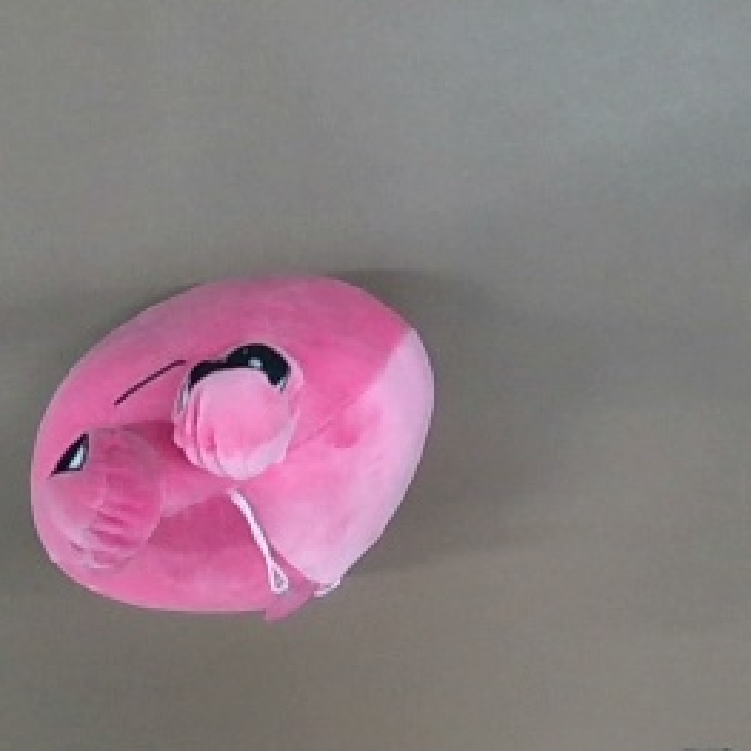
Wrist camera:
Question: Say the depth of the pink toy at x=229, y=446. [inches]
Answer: The pink toy at x=229, y=446 sits about 15.0 inches away.

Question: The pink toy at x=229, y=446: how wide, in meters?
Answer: Somewhere near 0.156 meters.

